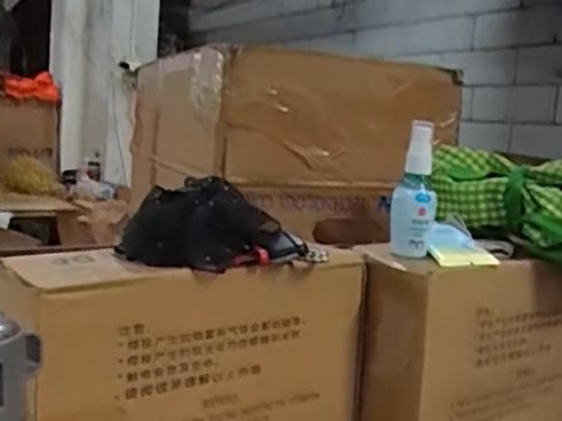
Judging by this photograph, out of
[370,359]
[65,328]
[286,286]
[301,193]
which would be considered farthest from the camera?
[301,193]

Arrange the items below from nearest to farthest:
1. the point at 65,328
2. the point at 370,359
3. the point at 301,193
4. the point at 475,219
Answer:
the point at 65,328 < the point at 370,359 < the point at 475,219 < the point at 301,193

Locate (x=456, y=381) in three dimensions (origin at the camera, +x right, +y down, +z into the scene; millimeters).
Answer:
(153, 149, 602)

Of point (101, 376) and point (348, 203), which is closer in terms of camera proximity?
point (101, 376)

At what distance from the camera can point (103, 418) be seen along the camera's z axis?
1.594 feet

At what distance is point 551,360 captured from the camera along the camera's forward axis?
26.85 inches

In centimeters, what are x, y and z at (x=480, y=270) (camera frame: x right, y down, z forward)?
(17.5, 5.3, 60.3)

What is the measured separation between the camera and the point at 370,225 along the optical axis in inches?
33.91

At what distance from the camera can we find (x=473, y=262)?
600mm

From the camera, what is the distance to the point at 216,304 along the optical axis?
0.523m

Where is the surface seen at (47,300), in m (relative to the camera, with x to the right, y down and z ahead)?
(-0.150, 0.058, 0.455)

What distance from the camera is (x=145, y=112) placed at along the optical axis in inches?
48.40

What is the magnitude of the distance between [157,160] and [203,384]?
60.3 centimetres

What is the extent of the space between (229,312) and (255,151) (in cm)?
31.7

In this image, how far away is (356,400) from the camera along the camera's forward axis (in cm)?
62.9

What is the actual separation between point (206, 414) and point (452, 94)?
1.761 feet

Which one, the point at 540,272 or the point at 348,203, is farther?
the point at 348,203

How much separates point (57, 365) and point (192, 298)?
103 mm

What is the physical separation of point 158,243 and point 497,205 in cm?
35.3

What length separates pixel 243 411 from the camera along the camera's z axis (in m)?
0.557

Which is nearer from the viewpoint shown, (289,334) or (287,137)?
(289,334)

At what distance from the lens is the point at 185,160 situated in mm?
1046
